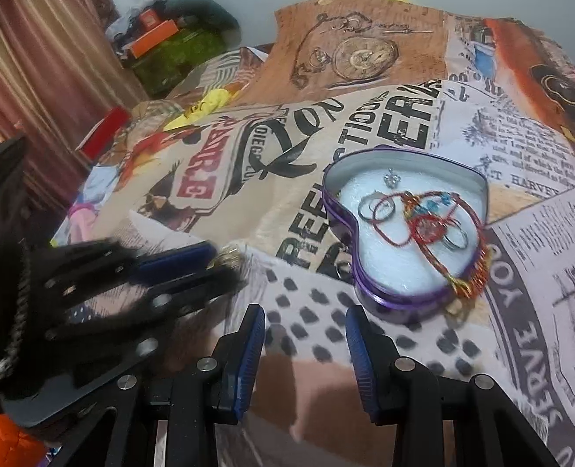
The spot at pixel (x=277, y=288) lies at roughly 15 centimeters from the camera.
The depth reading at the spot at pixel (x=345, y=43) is 43 centimeters.
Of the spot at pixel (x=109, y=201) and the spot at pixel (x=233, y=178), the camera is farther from the spot at pixel (x=109, y=201).
